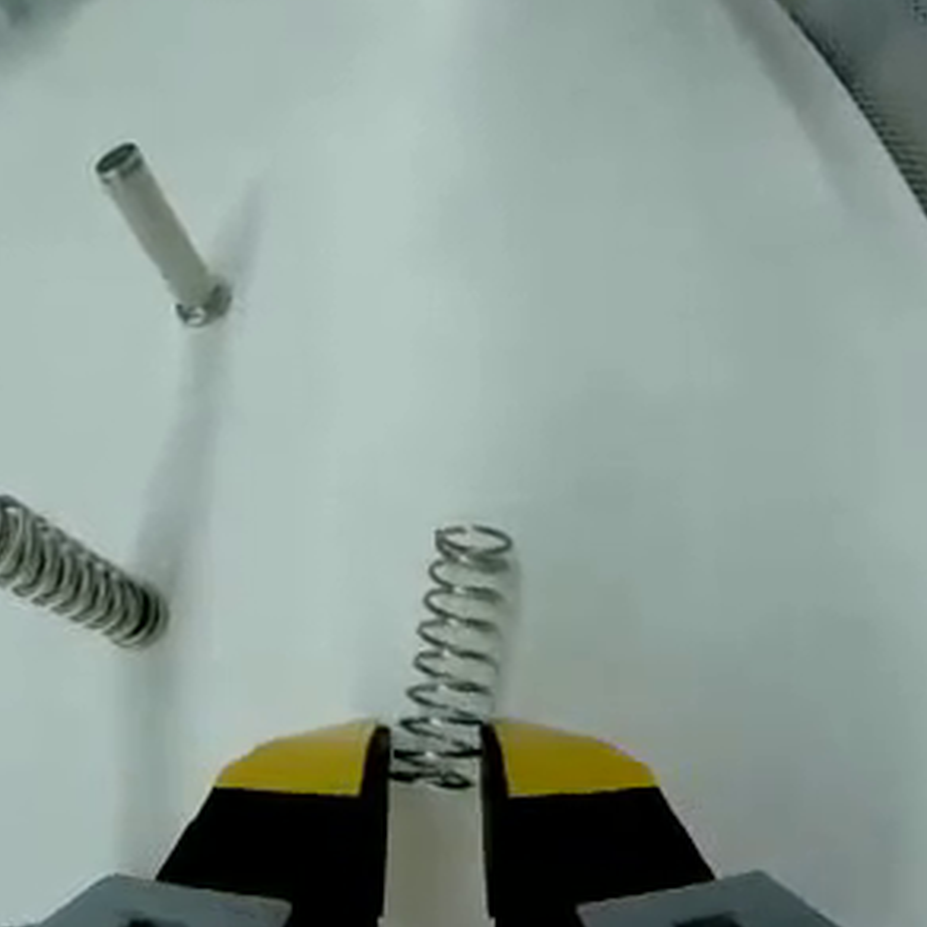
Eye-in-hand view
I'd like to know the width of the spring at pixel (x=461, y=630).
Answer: 0.017 m
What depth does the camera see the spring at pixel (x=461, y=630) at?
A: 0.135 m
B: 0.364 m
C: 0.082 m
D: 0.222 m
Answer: A
